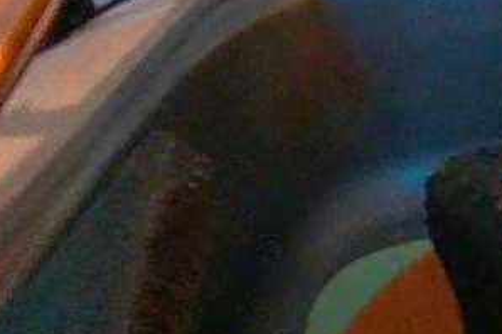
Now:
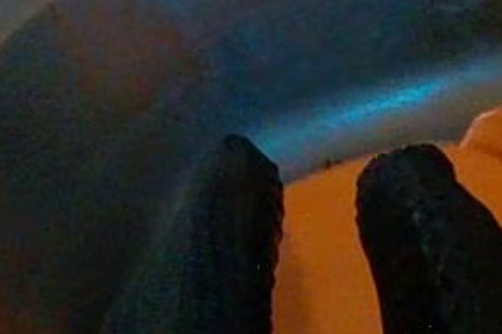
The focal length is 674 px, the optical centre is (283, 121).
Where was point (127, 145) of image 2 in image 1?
[289, 152]
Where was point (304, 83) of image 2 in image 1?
[447, 129]
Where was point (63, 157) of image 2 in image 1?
[240, 150]
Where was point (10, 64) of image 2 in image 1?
[216, 67]
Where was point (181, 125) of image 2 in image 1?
[335, 145]
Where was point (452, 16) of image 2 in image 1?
out of view
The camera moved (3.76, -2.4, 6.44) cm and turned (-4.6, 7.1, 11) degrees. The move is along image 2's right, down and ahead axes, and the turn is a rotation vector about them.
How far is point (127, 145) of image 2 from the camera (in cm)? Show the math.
Match in image 1: (289, 152)
Lens distortion: small
Corrected for the turn = (289, 152) rotated by (4.6, -7.1, -11) degrees = (206, 104)
Parallax in x = 206 - 127 = 79 px
Pixels from centre = 206 - 283 = -77 px
Depth = (focal length * move right - pixels from centre * move ahead) / parallax = (674 * 3.76 - (-77) * 6.44) / 79 = (2534.24 - (-495.88)) / 79 = 3030.12 / 79 = 38.4 cm
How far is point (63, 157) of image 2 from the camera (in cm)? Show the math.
Match in image 1: (240, 150)
Lens distortion: small
Corrected for the turn = (240, 150) rotated by (4.6, -7.1, -11) degrees = (157, 112)
Parallax in x = 157 - 63 = 94 px
Pixels from centre = 157 - 283 = -126 px
Depth = (focal length * move right - pixels from centre * move ahead) / parallax = (674 * 3.76 - (-126) * 6.44) / 94 = (2534.24 - (-811.44)) / 94 = 3345.68 / 94 = 35.6 cm
